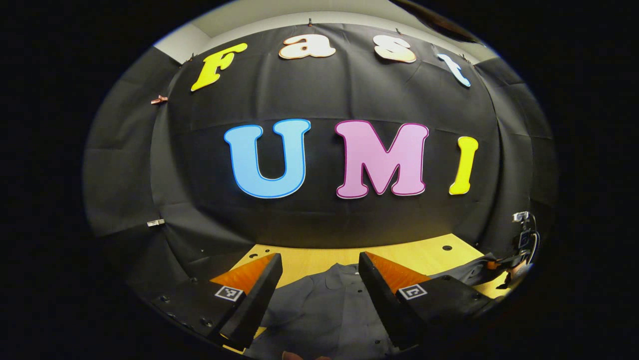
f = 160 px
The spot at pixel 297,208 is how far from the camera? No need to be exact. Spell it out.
sixty-two centimetres
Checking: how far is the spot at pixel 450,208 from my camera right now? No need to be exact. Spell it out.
fifty-nine centimetres
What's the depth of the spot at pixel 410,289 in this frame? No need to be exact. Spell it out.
six centimetres
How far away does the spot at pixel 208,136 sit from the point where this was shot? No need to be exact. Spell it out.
fifty-three centimetres
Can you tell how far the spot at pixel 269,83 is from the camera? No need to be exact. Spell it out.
forty-eight centimetres
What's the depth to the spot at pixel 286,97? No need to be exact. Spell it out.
fifty centimetres
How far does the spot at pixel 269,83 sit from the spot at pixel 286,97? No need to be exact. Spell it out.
eleven centimetres
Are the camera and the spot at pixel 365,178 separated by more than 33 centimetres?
yes
